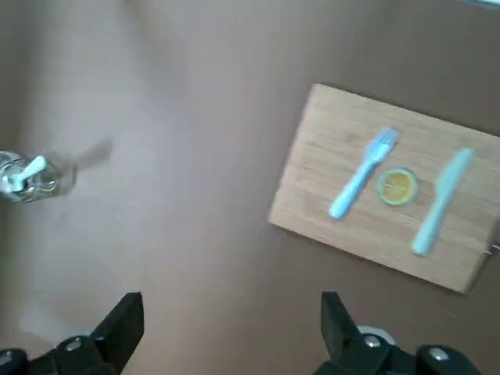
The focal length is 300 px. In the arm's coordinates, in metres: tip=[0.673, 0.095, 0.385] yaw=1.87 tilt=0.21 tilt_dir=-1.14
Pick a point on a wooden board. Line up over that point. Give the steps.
Wooden board: pixel (344, 148)
Where the gripper would land: (292, 190)
Error right in the image ≈ 0.081 m
Error up in the image ≈ 0.070 m
Image right, in the arm's axes = (cos(yaw), sin(yaw)) = (cos(1.87), sin(1.87)) = (-0.295, 0.956)
Image up, in the arm's axes = (-sin(yaw), cos(yaw)) = (-0.956, -0.295)
Move = error right * image right + error up * image up = 0.081 * (-0.295, 0.956) + 0.070 * (-0.956, -0.295) = (-0.091, 0.057) m
Target = tip + move = (0.673, 0.095) + (-0.091, 0.057) = (0.582, 0.152) m
Length of the move = sqrt((-0.091)^2 + 0.057^2) = 0.107 m
Already lined up (within 0.02 m)? 0.107 >= 0.02, so no
